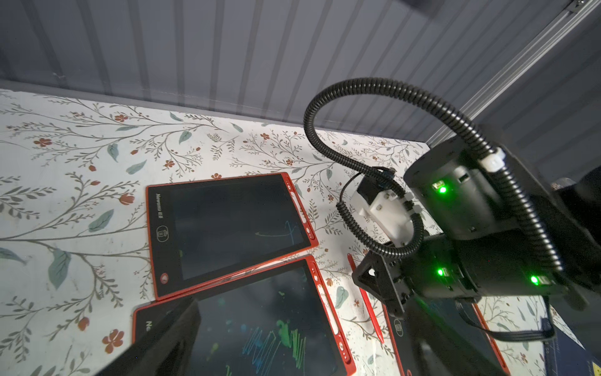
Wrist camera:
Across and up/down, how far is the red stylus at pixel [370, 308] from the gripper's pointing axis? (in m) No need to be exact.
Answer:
Right by 0.10 m, down by 0.20 m
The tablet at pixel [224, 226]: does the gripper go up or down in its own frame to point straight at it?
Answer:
Down
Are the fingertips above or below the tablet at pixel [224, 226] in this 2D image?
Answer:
Below
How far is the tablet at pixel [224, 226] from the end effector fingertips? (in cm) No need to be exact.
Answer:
23 cm
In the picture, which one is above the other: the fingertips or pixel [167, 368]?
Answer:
The fingertips
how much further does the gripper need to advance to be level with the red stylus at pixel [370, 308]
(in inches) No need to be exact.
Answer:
5 in
